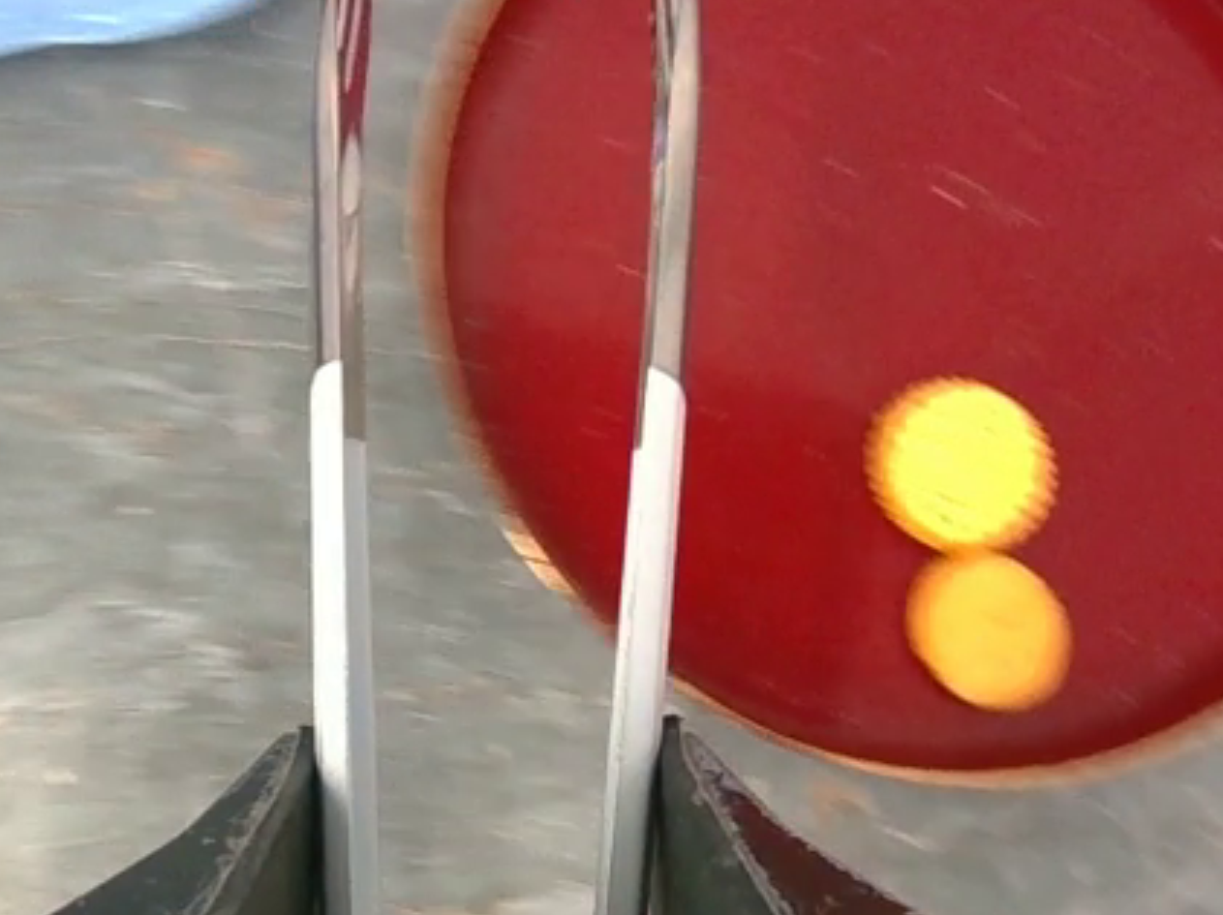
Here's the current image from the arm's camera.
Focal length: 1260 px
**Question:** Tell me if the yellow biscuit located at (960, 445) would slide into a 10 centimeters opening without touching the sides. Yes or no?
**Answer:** Yes.

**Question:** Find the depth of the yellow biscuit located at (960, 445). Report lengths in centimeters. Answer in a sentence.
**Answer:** Along the camera's viewing axis, the yellow biscuit located at (960, 445) is 35.5 centimeters out.

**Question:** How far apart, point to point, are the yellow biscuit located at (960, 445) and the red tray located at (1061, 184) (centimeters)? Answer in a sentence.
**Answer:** The red tray located at (1061, 184) lies at a distance from the yellow biscuit located at (960, 445) of about 9.7 centimeters.

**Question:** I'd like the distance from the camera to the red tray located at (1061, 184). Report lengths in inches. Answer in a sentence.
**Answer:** The red tray located at (1061, 184) has a depth from the camera of 15.0 inches.

